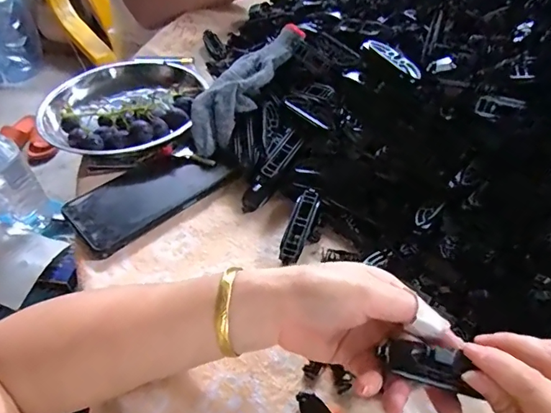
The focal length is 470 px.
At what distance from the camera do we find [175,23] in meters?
0.737

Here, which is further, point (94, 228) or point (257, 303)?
point (94, 228)

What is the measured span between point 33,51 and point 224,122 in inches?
84.69

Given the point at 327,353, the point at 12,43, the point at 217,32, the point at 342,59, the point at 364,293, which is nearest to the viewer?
the point at 364,293

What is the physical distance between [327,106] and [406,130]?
8.1cm

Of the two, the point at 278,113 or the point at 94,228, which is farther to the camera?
the point at 278,113

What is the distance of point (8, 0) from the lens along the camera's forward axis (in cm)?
200.9

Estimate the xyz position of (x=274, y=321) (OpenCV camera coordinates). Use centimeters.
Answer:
(-0.1, 7.0, 28.2)

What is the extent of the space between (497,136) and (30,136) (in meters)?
1.879

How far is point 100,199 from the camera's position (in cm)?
44.0

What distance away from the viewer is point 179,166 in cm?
47.5

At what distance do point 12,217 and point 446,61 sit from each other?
0.715 metres

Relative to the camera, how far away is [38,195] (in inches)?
29.67

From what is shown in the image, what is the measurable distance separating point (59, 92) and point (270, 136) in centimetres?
26.9

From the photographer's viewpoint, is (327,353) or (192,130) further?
(192,130)

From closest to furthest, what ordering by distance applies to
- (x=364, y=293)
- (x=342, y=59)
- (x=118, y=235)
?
(x=364, y=293) → (x=118, y=235) → (x=342, y=59)

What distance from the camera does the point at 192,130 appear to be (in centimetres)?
47.7

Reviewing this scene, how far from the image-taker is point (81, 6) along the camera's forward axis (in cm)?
214.7

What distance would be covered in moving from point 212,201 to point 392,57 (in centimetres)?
21.4

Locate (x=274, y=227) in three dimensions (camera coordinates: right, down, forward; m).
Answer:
(-0.001, 0.020, 0.429)

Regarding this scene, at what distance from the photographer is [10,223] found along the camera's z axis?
0.756m

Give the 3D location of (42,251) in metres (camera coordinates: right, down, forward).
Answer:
(-0.360, 0.069, 0.708)

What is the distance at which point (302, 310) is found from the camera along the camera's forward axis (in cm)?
27.5
